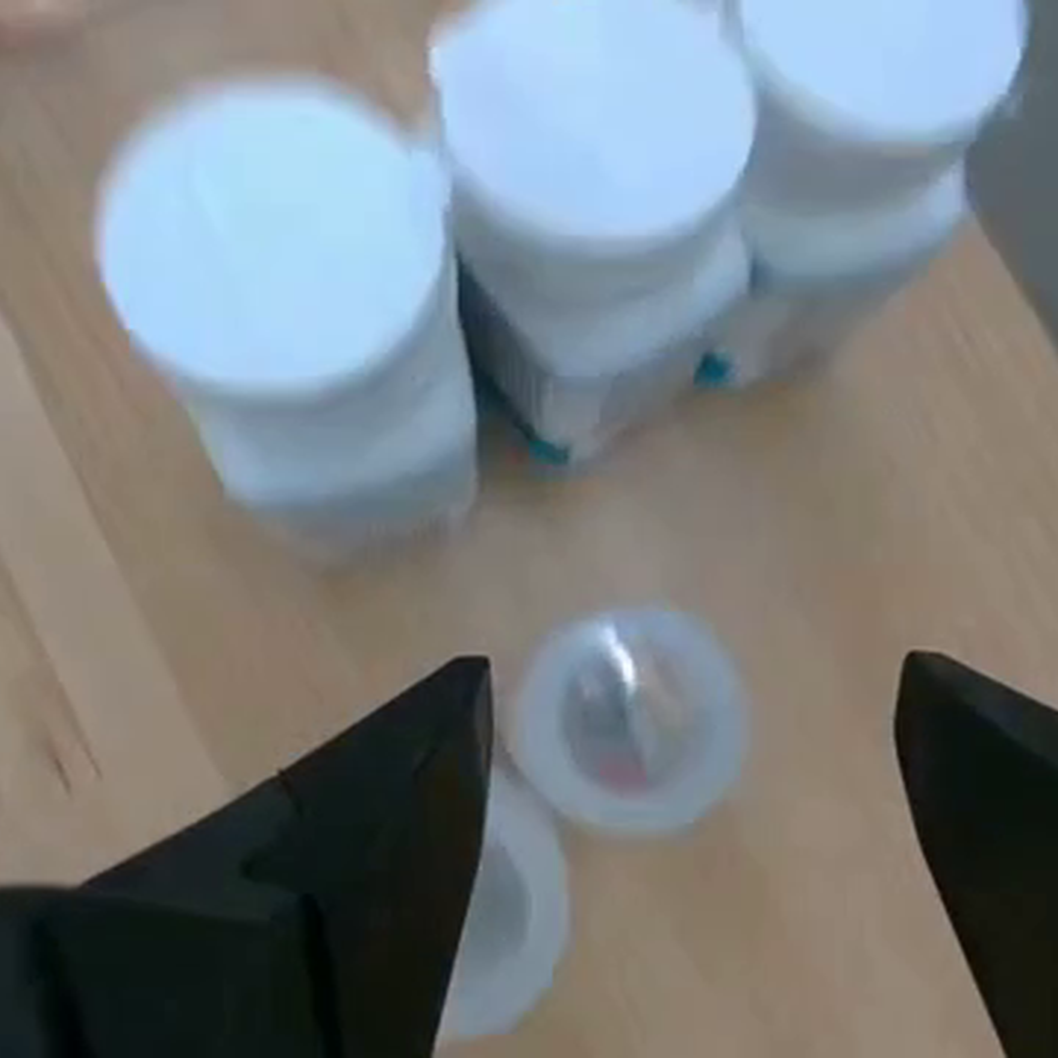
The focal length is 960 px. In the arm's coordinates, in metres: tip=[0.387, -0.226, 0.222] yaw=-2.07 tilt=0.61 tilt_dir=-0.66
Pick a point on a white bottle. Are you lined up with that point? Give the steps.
White bottle: pixel (277, 263)
Where the gripper would land if lowered straight down: (669, 707)
Error right in the picture: about -0.050 m
Error up in the picture: about 0.047 m
Picture right, in the arm's axes = (cos(yaw), sin(yaw)) = (cos(-2.07), sin(-2.07)) = (-0.479, -0.878)
Picture up, in the arm's axes = (-sin(yaw), cos(yaw)) = (0.878, -0.479)
Move = error right * picture right + error up * picture up = -0.050 * (-0.479, -0.878) + 0.047 * (0.878, -0.479) = (0.065, 0.021) m
Goal = tip + move = (0.387, -0.226) + (0.065, 0.021) = (0.452, -0.205) m
Distance to move = sqrt(0.065^2 + 0.021^2) = 0.068 m
Lined up (within 0.02 m)? 0.068 >= 0.02, so no
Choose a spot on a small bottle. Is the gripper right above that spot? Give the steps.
Small bottle: pixel (883, 74)
Where the gripper would land if lowered straight down: (669, 707)
Error right in the picture: about 0.024 m
Error up in the picture: about 0.079 m
Picture right, in the arm's axes = (cos(yaw), sin(yaw)) = (cos(-2.07), sin(-2.07)) = (-0.479, -0.878)
Picture up, in the arm's axes = (-sin(yaw), cos(yaw)) = (0.878, -0.479)
Move = error right * picture right + error up * picture up = 0.024 * (-0.479, -0.878) + 0.079 * (0.878, -0.479) = (0.058, -0.059) m
Goal = tip + move = (0.387, -0.226) + (0.058, -0.059) = (0.445, -0.285) m
Distance to move = sqrt(0.058^2 + (-0.059)^2) = 0.083 m
Lined up (within 0.02 m)? 0.083 >= 0.02, so no
